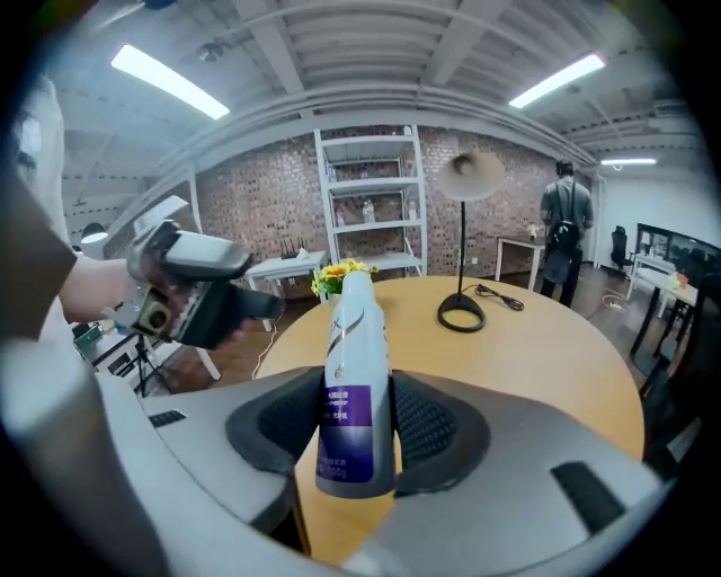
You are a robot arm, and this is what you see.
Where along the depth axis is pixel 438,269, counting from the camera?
Its depth is about 243.3cm.
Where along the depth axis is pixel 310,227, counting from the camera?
Its depth is about 223.8cm.
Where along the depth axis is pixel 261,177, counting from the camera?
Its depth is about 199.7cm.
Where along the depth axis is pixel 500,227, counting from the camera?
Its depth is about 221.2cm.
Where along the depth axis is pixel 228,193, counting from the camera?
Its depth is about 203.1cm.
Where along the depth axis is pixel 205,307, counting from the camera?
Its depth is about 13.0cm.
